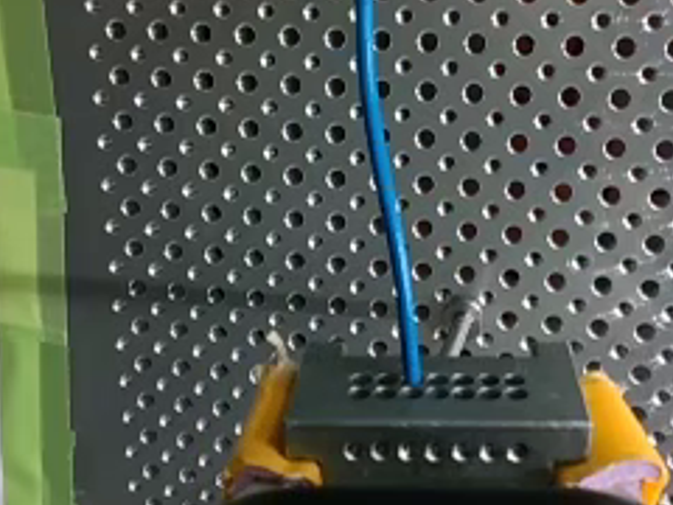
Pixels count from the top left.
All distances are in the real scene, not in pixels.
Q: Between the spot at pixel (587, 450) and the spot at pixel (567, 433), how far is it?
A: 0.4 centimetres.
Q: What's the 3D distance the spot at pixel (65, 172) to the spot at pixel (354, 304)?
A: 15.0 centimetres.
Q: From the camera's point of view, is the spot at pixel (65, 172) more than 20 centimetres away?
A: Yes.
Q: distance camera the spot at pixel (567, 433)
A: 10.7 centimetres.
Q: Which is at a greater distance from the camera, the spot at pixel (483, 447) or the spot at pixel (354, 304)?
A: The spot at pixel (354, 304).
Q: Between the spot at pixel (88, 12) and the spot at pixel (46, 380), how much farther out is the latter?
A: 6.1 centimetres.
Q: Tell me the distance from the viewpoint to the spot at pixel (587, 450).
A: 10.8 centimetres.
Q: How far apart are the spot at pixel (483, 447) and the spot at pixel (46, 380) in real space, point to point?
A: 38.4 centimetres.
